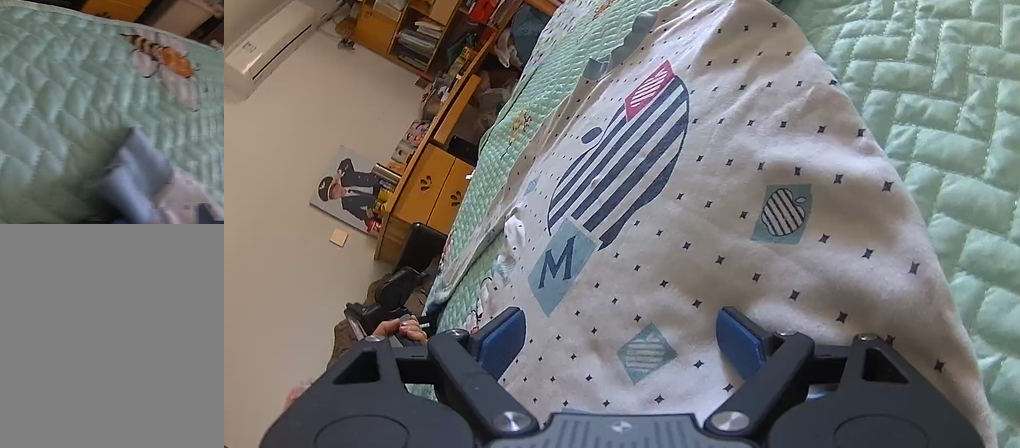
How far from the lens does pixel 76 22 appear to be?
0.776 feet

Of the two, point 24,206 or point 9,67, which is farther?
point 9,67

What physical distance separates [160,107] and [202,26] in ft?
6.585

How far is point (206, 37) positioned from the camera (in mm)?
2009

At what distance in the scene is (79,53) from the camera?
205mm

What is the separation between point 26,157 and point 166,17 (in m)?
1.741

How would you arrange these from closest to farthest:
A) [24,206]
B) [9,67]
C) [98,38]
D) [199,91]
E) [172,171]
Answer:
[24,206]
[9,67]
[172,171]
[98,38]
[199,91]

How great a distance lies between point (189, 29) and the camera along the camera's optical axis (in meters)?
1.905

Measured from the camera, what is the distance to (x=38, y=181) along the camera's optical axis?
124 mm

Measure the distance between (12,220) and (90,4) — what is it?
1084 millimetres

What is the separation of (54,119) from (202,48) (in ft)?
1.078

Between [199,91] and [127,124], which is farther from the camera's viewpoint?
[199,91]

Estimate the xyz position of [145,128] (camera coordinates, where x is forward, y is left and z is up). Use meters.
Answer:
(0.200, -0.026, -0.012)

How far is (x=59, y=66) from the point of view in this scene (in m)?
0.182

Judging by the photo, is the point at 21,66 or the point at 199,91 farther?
the point at 199,91

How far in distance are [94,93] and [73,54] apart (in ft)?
0.123

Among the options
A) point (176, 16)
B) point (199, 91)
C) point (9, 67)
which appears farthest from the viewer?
point (176, 16)

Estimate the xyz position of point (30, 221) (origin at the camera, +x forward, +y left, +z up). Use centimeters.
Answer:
(10.9, 3.9, -4.8)

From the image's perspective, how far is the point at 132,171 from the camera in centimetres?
15.4

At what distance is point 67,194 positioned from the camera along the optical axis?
0.425 feet

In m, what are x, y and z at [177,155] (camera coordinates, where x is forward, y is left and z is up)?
(0.206, -0.053, -0.035)

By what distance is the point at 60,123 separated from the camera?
154mm

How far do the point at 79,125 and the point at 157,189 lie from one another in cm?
6.5
